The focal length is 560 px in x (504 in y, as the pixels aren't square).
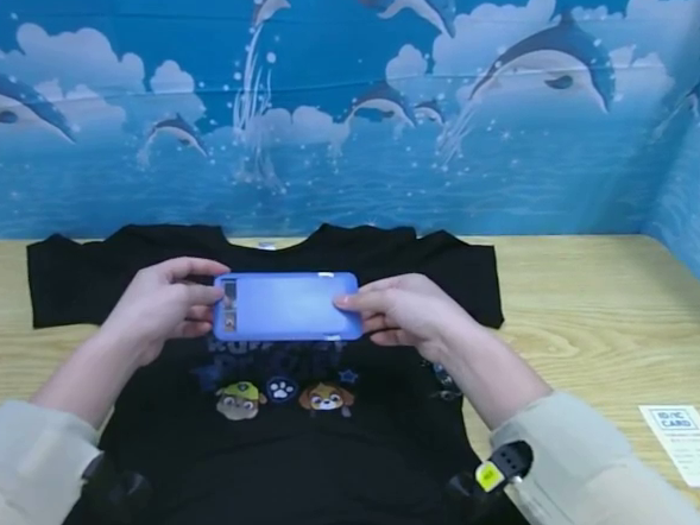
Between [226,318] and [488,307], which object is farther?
[488,307]

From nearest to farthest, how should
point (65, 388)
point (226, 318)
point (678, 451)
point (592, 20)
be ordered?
point (65, 388), point (226, 318), point (678, 451), point (592, 20)

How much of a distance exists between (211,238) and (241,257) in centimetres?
6.8

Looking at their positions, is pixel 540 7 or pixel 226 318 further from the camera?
pixel 540 7

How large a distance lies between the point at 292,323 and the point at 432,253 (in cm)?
29.5

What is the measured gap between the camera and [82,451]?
0.322m

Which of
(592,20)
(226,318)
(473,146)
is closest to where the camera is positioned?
(226,318)

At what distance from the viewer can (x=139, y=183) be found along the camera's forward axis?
0.639 metres

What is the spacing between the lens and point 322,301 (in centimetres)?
47.6

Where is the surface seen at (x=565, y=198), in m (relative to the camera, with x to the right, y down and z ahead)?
(0.267, -0.089, 0.754)

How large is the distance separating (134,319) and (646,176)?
65.2 centimetres

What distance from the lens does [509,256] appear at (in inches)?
29.04

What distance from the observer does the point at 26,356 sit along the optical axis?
521 mm

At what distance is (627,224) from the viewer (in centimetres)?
79.9

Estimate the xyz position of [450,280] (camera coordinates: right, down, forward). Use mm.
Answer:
(112, 23, 661)

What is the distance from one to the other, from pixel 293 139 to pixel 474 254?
0.274m

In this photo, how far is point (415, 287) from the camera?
45.9 centimetres

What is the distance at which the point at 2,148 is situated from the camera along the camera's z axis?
1.874ft

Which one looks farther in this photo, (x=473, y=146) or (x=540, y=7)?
(x=473, y=146)

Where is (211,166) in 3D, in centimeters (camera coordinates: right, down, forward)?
(-16.0, -12.2, 63.4)

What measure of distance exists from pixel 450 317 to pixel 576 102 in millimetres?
382

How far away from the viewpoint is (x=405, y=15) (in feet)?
1.872

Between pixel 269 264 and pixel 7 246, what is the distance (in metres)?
0.326
